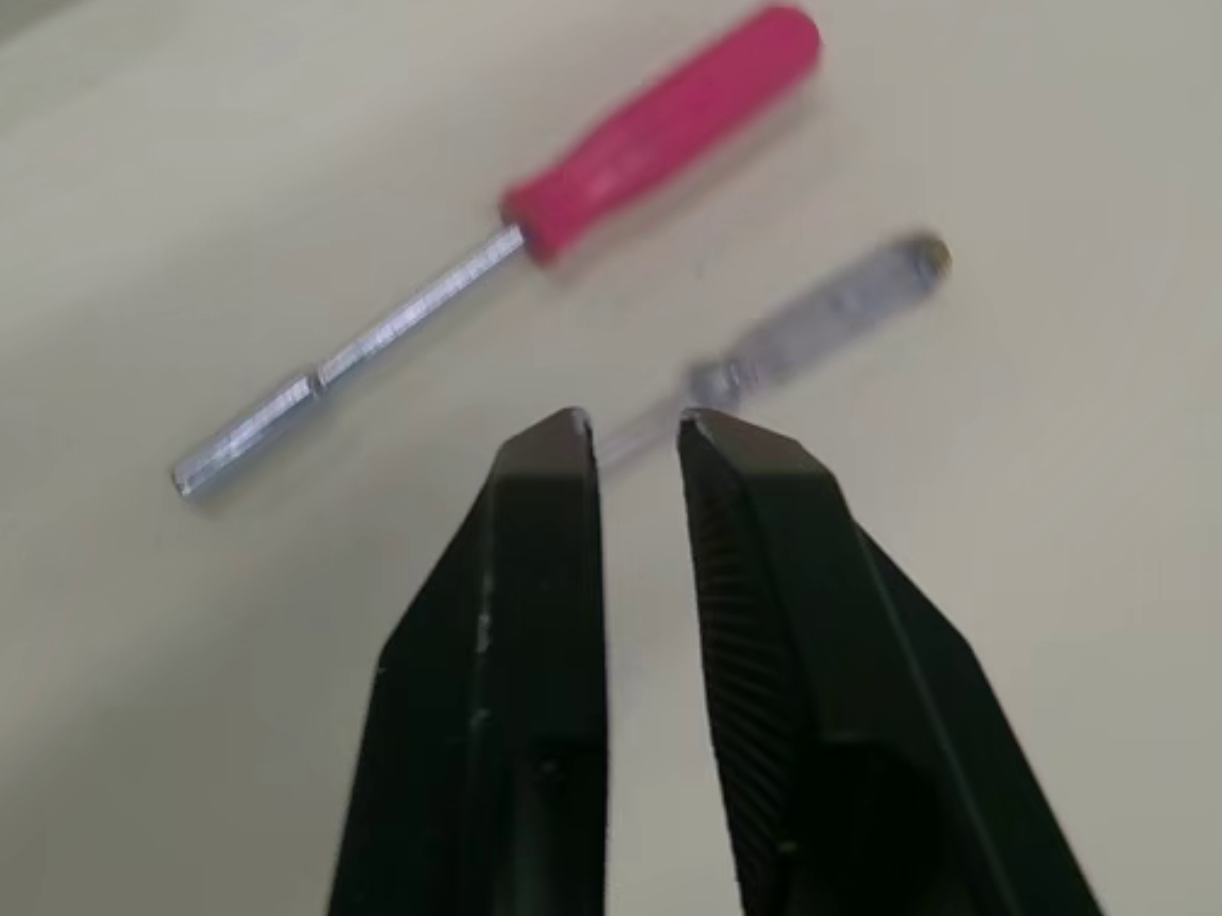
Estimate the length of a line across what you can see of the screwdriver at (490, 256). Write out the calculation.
True size ≈ 17.0 cm
Edge pixels: (175, 487), (810, 22)
Size in pixels = √((810 − 175)² + (487 − 22)²) = 787 px
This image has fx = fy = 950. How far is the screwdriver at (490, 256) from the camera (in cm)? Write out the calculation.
Depth = focal length × true size / size in pixels = 950 × 17.0 / 787 = 20.5 cm
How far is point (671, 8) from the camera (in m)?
0.231
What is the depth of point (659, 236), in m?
0.220
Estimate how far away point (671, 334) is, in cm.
21.6
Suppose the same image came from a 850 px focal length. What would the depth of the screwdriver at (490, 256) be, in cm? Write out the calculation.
Depth = focal length × true size / size in pixels = 850 × 17.0 / 787 = 18.4 cm
